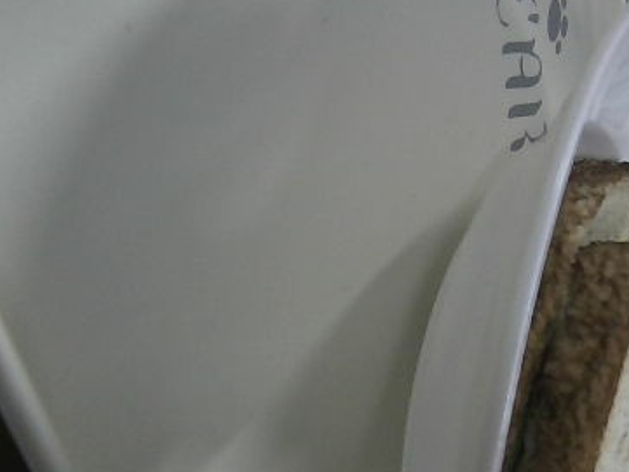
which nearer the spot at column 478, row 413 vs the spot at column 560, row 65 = The spot at column 478, row 413
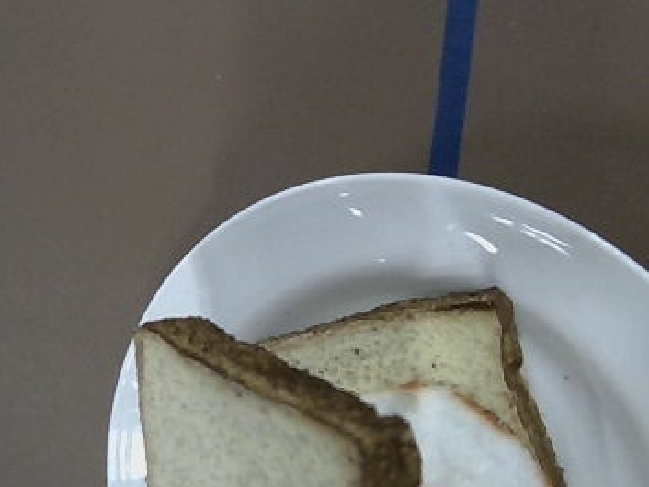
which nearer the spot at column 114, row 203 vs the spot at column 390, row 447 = The spot at column 390, row 447
